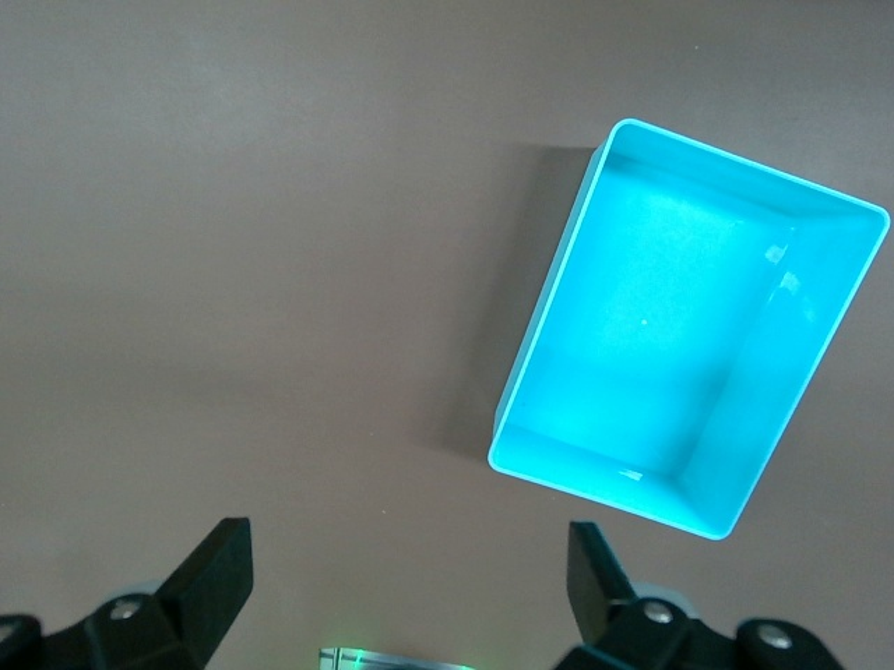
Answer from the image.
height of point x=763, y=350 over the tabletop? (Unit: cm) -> 3.8 centimetres.
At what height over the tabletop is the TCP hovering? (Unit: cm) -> 41.4 centimetres.
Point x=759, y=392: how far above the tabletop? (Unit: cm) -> 6.3 centimetres.
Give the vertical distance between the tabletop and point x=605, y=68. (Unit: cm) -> 0.0 centimetres.
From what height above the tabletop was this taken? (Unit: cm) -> 56.0 centimetres.
